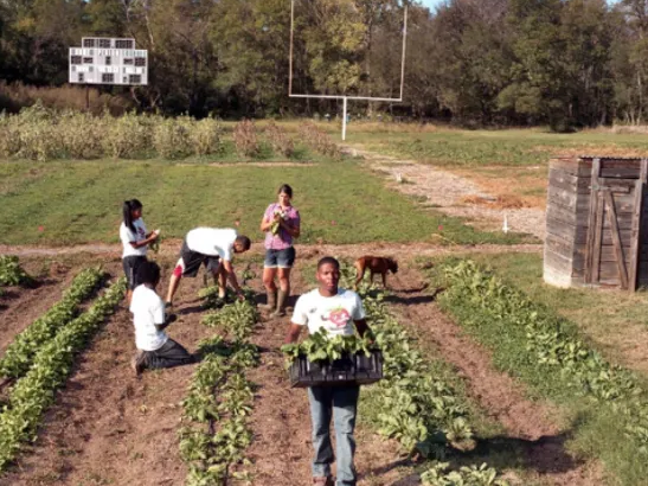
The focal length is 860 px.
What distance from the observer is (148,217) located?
20.0 meters

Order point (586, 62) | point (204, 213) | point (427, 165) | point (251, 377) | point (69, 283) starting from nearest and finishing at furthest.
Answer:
1. point (251, 377)
2. point (69, 283)
3. point (204, 213)
4. point (427, 165)
5. point (586, 62)

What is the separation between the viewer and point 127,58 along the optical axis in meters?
47.0

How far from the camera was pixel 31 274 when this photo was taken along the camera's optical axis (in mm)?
14935

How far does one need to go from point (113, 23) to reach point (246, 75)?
40.2 ft

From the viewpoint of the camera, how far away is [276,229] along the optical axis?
459 inches

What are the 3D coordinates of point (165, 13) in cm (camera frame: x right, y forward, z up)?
(-1405, 7558, 2028)

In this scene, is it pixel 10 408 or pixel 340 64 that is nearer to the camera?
pixel 10 408

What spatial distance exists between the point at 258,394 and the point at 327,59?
2570 inches

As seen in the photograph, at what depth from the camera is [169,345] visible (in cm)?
1006

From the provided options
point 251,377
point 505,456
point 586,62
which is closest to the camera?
point 505,456

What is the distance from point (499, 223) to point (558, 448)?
1251 cm

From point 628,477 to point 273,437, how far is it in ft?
10.4

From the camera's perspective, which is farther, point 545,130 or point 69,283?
point 545,130

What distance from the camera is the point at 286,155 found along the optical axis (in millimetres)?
35171

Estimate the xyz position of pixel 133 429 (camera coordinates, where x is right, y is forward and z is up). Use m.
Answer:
(-1.89, 8.54, -1.85)

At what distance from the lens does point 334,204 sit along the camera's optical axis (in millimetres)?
22114

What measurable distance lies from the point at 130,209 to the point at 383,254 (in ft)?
20.7

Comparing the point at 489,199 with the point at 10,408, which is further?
the point at 489,199

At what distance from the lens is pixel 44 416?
8.66 meters

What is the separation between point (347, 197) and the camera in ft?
77.0

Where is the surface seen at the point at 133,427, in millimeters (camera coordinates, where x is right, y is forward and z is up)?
(-1908, 8599, -1842)

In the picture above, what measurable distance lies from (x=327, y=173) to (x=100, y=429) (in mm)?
21217
